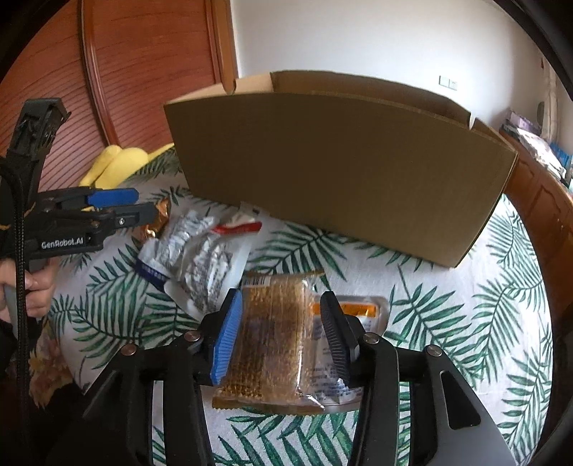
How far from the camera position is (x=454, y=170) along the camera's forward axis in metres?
0.104

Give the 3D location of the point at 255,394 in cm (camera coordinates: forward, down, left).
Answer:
(9.3, 8.1, 1.3)

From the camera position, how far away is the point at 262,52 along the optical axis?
150.3cm

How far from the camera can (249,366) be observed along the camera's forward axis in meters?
0.103

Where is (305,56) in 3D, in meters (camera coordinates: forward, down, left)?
(1.420, -1.565, -0.213)

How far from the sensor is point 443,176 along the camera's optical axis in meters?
0.111

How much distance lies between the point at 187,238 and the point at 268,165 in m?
0.094

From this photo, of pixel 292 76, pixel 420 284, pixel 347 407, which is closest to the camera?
pixel 347 407

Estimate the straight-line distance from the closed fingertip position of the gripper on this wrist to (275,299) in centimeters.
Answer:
0.4

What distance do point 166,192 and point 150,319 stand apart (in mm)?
189

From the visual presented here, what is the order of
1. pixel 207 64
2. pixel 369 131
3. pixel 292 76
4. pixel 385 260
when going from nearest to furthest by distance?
pixel 369 131 < pixel 385 260 < pixel 292 76 < pixel 207 64

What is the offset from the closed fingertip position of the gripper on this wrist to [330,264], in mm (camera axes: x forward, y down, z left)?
(46, -15, -39)

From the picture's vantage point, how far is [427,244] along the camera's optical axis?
0.154m

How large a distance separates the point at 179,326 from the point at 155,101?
0.966m

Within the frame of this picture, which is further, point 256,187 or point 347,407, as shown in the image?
point 256,187

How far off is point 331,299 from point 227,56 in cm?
225.8

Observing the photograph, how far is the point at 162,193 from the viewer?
27.2 centimetres

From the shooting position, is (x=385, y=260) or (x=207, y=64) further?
(x=207, y=64)

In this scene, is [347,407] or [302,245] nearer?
[347,407]

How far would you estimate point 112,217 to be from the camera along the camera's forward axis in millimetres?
130

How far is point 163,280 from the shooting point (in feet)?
0.550

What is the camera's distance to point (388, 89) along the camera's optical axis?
9.66 inches

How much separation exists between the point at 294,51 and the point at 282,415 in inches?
85.62

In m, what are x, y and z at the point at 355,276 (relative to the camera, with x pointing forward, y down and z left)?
(0.165, 0.031, -0.059)

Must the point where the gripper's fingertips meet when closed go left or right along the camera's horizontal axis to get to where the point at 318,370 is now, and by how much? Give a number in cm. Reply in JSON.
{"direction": "right", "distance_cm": 2.0}

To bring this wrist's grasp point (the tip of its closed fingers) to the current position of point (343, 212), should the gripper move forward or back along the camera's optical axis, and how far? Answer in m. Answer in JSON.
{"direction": "forward", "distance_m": 0.045}

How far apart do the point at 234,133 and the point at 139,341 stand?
0.182 meters
